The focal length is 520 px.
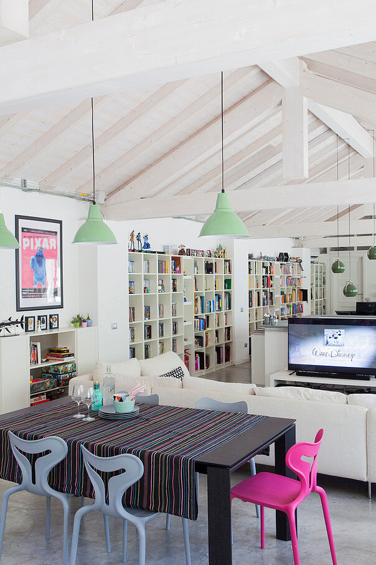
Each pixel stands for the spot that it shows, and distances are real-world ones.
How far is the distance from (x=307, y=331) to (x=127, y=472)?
431cm

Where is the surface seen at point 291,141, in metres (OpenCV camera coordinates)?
(1.06, -1.44, 5.32)

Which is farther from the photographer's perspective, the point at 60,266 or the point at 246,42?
the point at 60,266

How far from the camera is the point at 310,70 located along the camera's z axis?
18.3 ft

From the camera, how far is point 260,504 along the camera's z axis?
9.14ft

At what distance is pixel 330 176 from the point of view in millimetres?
10479

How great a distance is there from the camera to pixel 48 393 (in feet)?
20.8

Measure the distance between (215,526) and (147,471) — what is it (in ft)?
1.40

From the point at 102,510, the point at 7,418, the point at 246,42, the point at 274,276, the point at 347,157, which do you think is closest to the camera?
the point at 246,42

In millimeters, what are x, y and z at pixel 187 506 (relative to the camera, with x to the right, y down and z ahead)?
(-5, 1125, 2615)

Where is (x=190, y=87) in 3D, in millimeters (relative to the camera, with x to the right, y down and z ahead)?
(24, -2162, 5793)

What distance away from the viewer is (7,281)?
232 inches

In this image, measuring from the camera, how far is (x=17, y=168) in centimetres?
570

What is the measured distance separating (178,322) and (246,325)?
7.59ft

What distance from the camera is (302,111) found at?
5.44m

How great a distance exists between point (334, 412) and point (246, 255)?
6.83 m

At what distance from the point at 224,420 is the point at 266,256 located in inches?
357

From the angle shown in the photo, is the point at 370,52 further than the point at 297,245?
No

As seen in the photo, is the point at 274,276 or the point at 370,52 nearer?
the point at 370,52

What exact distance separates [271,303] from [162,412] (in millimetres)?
8853

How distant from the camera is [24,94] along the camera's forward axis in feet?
7.49

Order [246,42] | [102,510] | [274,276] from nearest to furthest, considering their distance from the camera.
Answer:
[246,42], [102,510], [274,276]

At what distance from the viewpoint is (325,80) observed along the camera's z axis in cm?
539
